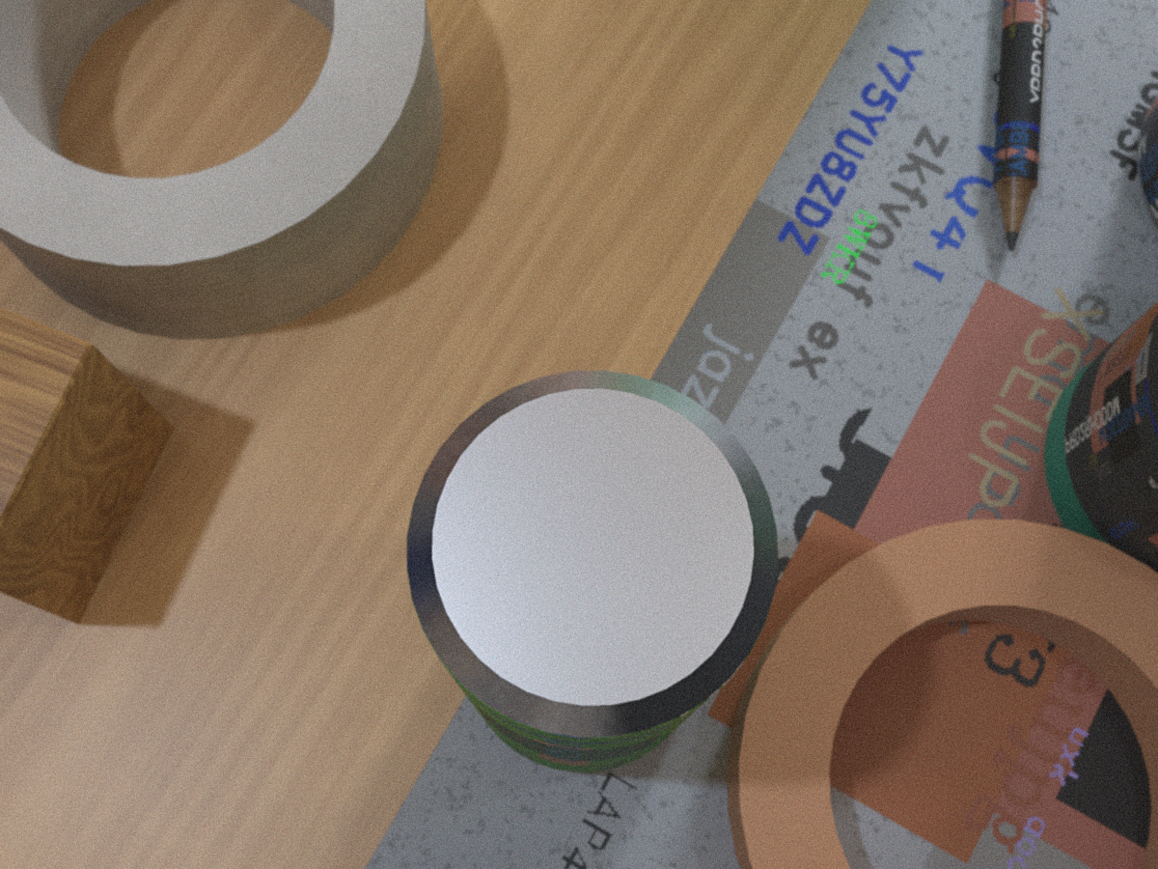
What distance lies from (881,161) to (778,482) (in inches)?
3.42

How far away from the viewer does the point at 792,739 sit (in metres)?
0.308

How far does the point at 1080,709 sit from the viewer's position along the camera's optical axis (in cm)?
33.3

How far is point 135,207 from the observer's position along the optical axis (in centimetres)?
31.1

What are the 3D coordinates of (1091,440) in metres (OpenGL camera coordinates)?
(0.110, -0.001, -0.317)

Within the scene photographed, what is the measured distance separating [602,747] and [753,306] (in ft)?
0.514

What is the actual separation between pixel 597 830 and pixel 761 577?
0.138m

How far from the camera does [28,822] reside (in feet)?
1.066

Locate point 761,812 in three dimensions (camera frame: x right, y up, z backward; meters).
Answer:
(0.038, -0.078, -0.304)

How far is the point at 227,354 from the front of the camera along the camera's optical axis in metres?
0.353

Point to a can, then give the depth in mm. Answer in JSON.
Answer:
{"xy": [591, 564], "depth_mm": 205}

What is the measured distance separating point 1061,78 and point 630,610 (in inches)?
9.29

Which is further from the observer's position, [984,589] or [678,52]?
[678,52]

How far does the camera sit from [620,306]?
0.357m

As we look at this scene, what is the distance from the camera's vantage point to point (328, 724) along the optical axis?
331 millimetres

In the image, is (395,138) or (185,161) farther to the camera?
(185,161)

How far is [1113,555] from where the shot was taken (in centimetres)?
31.8

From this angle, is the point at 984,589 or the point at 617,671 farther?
the point at 984,589
